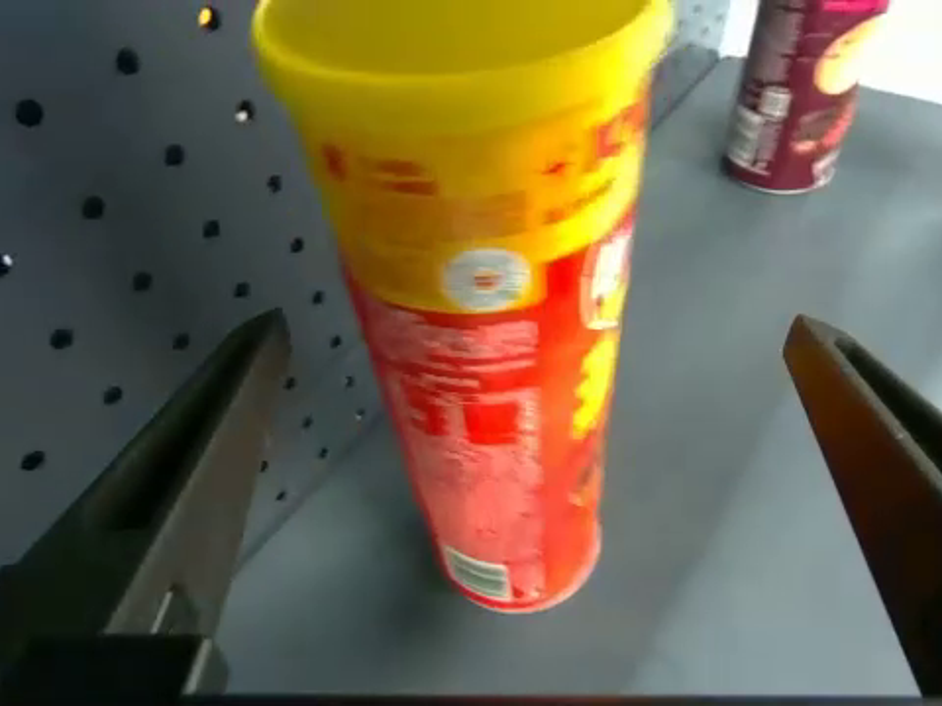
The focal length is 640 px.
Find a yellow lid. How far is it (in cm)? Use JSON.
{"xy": [379, 65], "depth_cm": 9.6}
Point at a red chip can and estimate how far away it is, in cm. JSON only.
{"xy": [811, 38], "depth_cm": 31.4}
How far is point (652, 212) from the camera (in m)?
0.39
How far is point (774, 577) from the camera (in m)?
0.24
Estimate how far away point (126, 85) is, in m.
0.15
